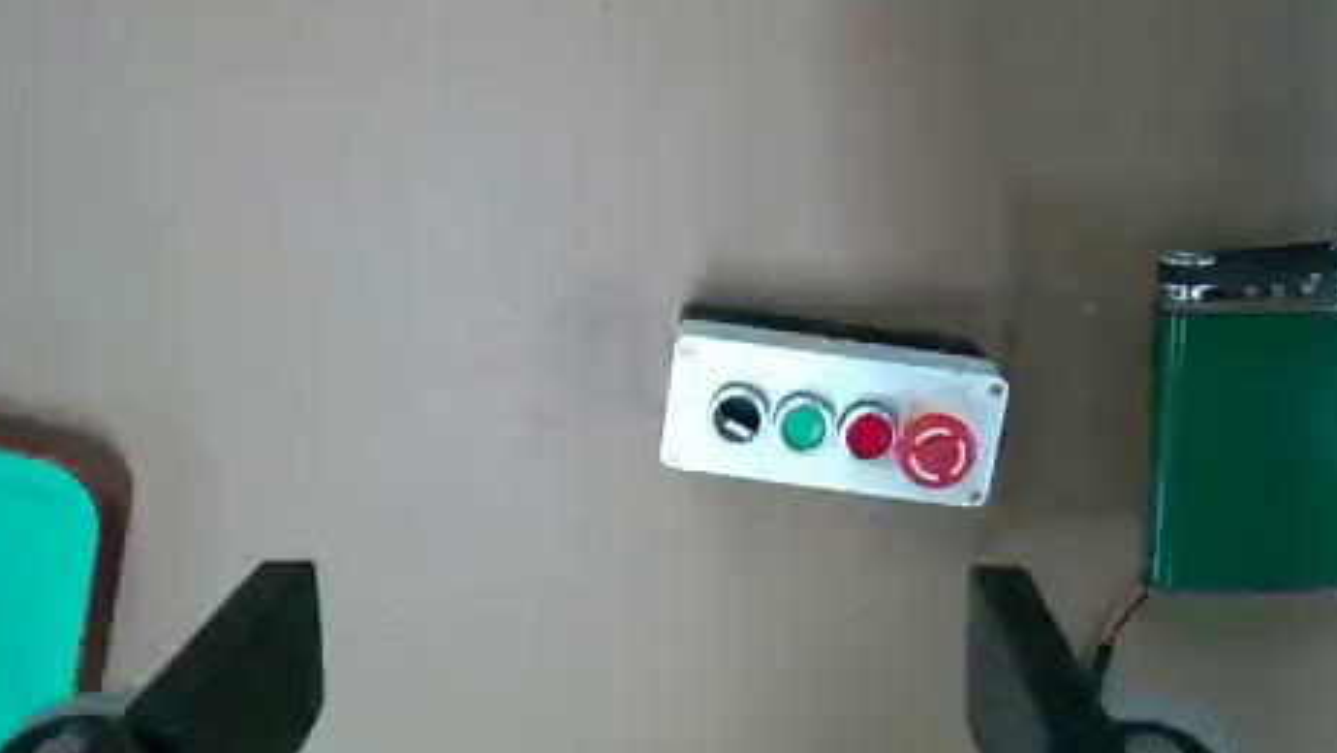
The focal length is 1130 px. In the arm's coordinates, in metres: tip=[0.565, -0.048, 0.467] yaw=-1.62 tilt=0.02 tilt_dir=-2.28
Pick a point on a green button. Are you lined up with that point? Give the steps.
Green button: at (806, 423)
Where the gripper would land: (694, 191)
Offset right in the image ≈ 0.056 m
Offset up in the image ≈ -0.108 m
Image right, in the arm's axes = (cos(yaw), sin(yaw)) = (cos(-1.62), sin(-1.62)) = (-0.049, -0.999)
Image up, in the arm's axes = (-sin(yaw), cos(yaw)) = (0.999, -0.049)
Move = offset right * image right + offset up * image up = 0.056 * (-0.049, -0.999) + (-0.108) * (0.999, -0.049) = (-0.111, -0.051) m
Goal = tip + move = (0.565, -0.048) + (-0.111, -0.051) = (0.454, -0.099) m
Length of the move = sqrt((-0.111)^2 + (-0.051)^2) = 0.122 m
Lined up (within 0.02 m)? 0.122 >= 0.02, so no
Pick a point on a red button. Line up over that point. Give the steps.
Red button: at (943, 449)
Where the gripper would land: (694, 191)
Offset right in the image ≈ 0.122 m
Offset up in the image ≈ -0.118 m
Image right, in the arm's axes = (cos(yaw), sin(yaw)) = (cos(-1.62), sin(-1.62)) = (-0.049, -0.999)
Image up, in the arm's axes = (-sin(yaw), cos(yaw)) = (0.999, -0.049)
Move = offset right * image right + offset up * image up = 0.122 * (-0.049, -0.999) + (-0.118) * (0.999, -0.049) = (-0.124, -0.116) m
Goal = tip + move = (0.565, -0.048) + (-0.124, -0.116) = (0.441, -0.164) m
Length of the move = sqrt((-0.124)^2 + (-0.116)^2) = 0.170 m
Lined up to begin with (within 0.02 m)? 0.170 >= 0.02, so no
